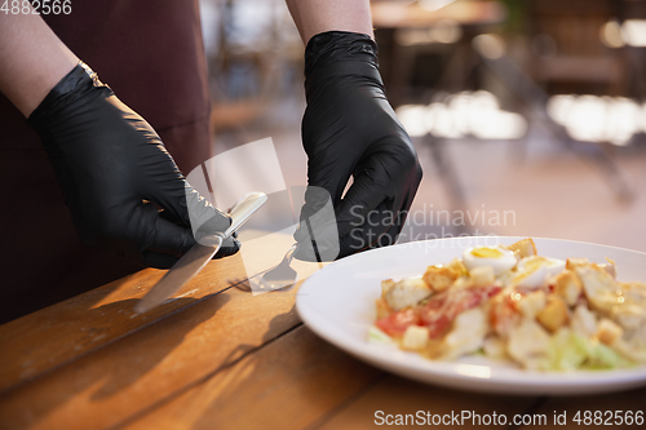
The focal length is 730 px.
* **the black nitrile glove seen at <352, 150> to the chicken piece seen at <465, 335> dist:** 286 mm
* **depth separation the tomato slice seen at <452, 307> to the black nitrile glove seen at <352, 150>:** 221 mm
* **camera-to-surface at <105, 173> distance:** 590 mm
